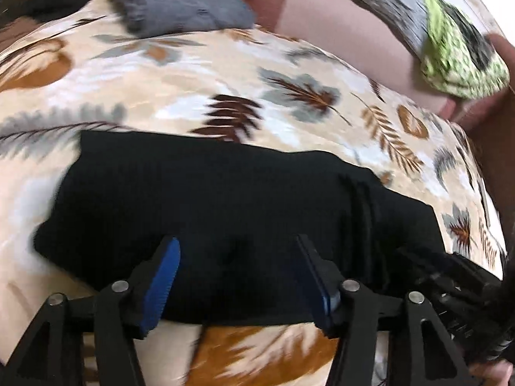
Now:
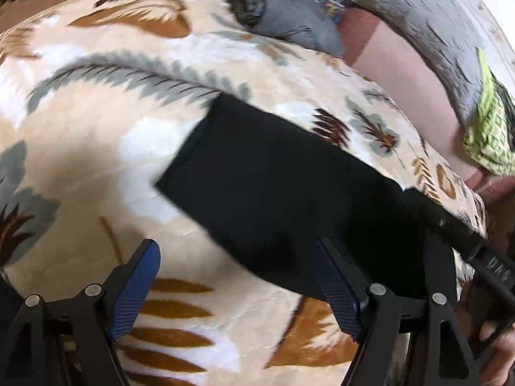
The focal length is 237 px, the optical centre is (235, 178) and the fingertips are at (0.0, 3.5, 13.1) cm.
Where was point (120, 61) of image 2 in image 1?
[6, 130]
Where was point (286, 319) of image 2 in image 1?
[187, 350]
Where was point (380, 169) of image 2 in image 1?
[310, 139]
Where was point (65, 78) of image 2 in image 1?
out of view
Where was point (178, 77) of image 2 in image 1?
[54, 124]
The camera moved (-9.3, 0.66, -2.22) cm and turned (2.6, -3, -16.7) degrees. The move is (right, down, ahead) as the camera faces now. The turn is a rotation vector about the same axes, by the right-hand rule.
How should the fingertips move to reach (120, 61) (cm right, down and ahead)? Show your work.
In image 1: (6, 130)
Lens distortion: too large to triangulate
Depth by eye ≈ 18.8 cm
Right of the camera ≈ -11.0 cm
Down from the camera ≈ -11.2 cm
From the fingertips = (right, down, depth) - fingertips = (-11.0, -11.2, 18.8) - (0.0, 3.5, 13.1) = (-11.0, -14.7, 5.7) cm
Between the fingers? no
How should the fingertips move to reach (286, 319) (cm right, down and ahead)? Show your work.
In image 1: (187, 350)
Lens distortion: too large to triangulate
Depth by eye ≈ 14.2 cm
Right of the camera ≈ 3.6 cm
Down from the camera ≈ 9.9 cm
From the fingertips = (right, down, depth) - fingertips = (3.6, 9.9, 14.2) - (0.0, 3.5, 13.1) = (3.6, 6.4, 1.1) cm
Between the fingers? no
